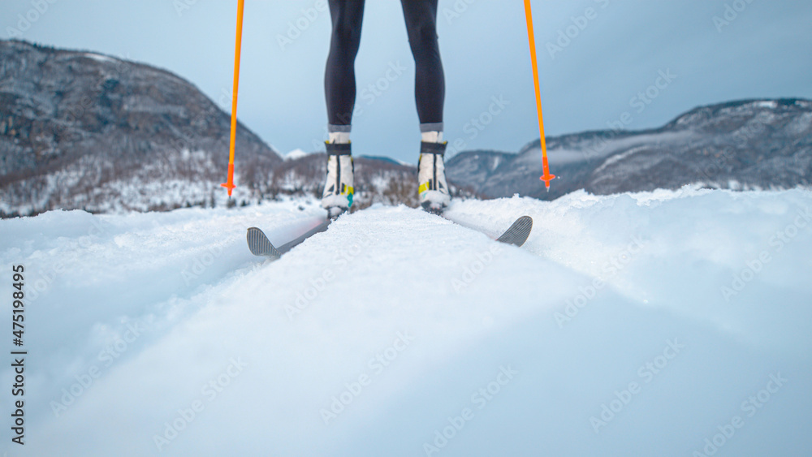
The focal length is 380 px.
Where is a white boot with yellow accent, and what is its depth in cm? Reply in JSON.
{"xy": [338, 179], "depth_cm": 102.5}
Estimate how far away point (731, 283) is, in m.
0.311
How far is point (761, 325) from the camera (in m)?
0.278
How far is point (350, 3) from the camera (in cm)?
96.7
